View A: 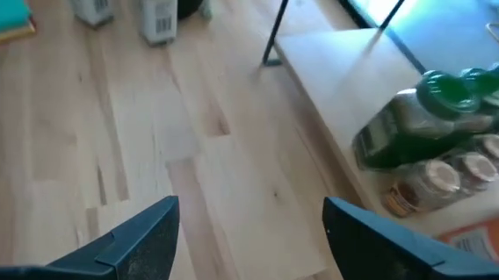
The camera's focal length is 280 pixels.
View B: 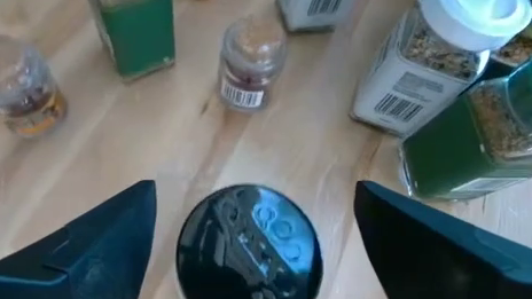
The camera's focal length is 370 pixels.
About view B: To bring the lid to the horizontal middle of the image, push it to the left.
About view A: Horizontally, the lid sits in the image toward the right.
